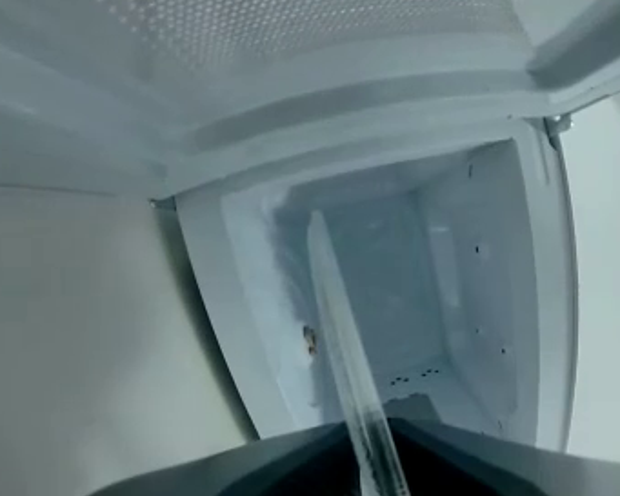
**Question:** Which has the lower depth value, the spot at pixel (515,99) or the spot at pixel (157,415)?
**Answer:** the spot at pixel (515,99)

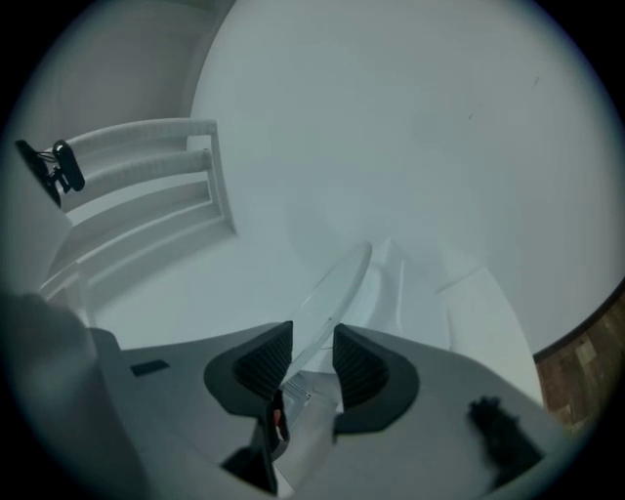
**Question:** Which has the lower depth value, the spot at pixel (262,236) or the spot at pixel (381,208)?
**Answer:** the spot at pixel (381,208)

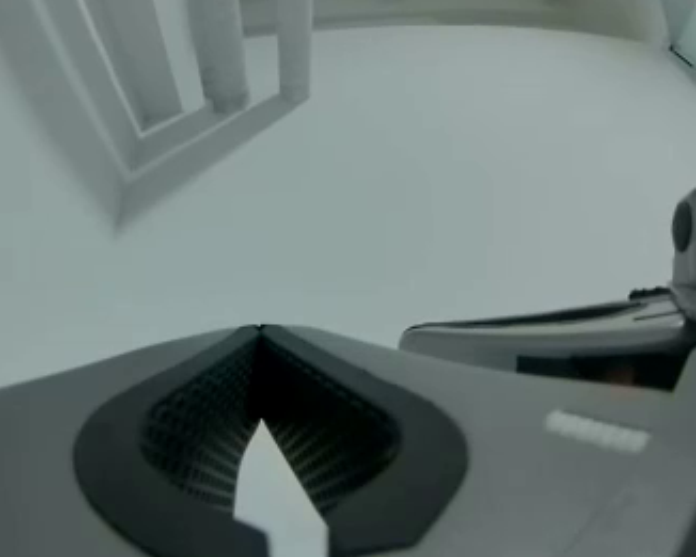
**Question:** Which has the lower depth value, the spot at pixel (483,257) or the spot at pixel (161,319)?
**Answer:** the spot at pixel (161,319)

